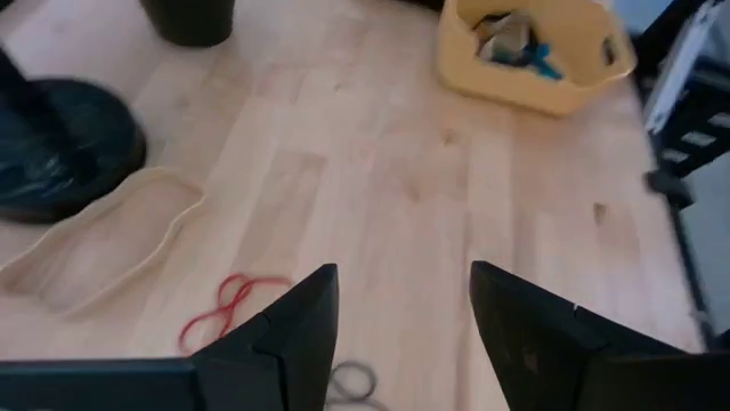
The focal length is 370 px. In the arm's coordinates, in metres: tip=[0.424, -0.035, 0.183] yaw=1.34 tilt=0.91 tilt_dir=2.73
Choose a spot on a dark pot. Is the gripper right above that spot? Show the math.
Dark pot: pixel (191, 22)
Spot straight below the gripper: (324, 367)
Gap right in the picture: about -0.152 m
Gap up in the picture: about 0.299 m
Picture right, in the arm's axes = (cos(yaw), sin(yaw)) = (cos(1.34), sin(1.34)) = (0.229, 0.973)
Picture up, in the arm's axes = (-sin(yaw), cos(yaw)) = (-0.973, 0.229)
Move = gap right * picture right + gap up * picture up = -0.152 * (0.229, 0.973) + 0.299 * (-0.973, 0.229) = (-0.326, -0.079) m
New position = tip + move = (0.424, -0.035) + (-0.326, -0.079) = (0.098, -0.114) m
Length of the move = sqrt((-0.326)^2 + (-0.079)^2) = 0.335 m
Lined up (within 0.02 m)? 0.335 >= 0.02, so no
